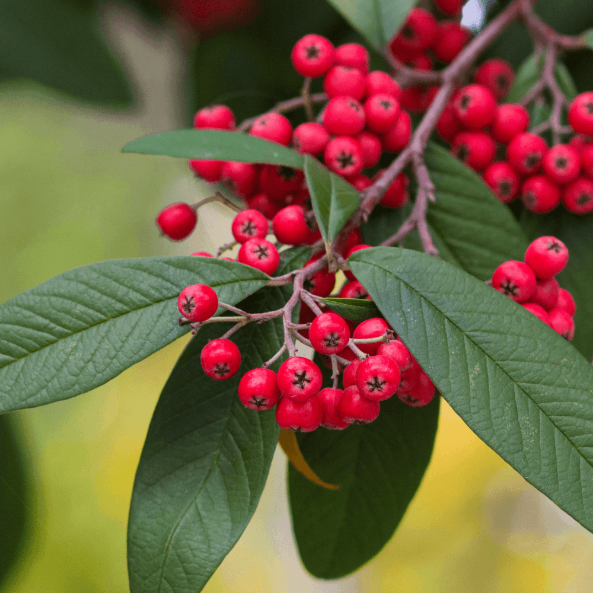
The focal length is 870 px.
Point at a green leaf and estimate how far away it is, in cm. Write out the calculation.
Location: (363, 487)
Opposite edges: (304, 563), (436, 398)
Span in the image = sqrt((436 - 304)**2 + (563 - 398)**2) = 211 px
True span ~ 4.0 cm
Distance = focal length * true span / span in the image = 870 * 4.0 / 211 = 16.5 cm
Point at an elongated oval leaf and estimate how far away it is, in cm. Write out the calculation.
Location: (216, 147)
Opposite edges: (127, 143), (301, 156)
Span in the image = sqrt((301 - 127)**2 + (156 - 143)**2) = 174 px
True span ~ 2.8 cm
Distance = focal length * true span / span in the image = 870 * 2.8 / 174 = 14.0 cm
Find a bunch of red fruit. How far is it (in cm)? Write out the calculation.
Location: (539, 284)
Opposite edges: (525, 252), (569, 340)
Span in the image = sqrt((569 - 525)**2 + (340 - 252)**2) = 98 px
True span ~ 1.5 cm
Distance = focal length * true span / span in the image = 870 * 1.5 / 98 = 13.3 cm
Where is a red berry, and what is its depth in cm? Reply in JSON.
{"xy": [299, 414], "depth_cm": 12.1}
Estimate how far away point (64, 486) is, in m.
0.222
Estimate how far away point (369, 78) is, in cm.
16.1
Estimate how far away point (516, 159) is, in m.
0.172
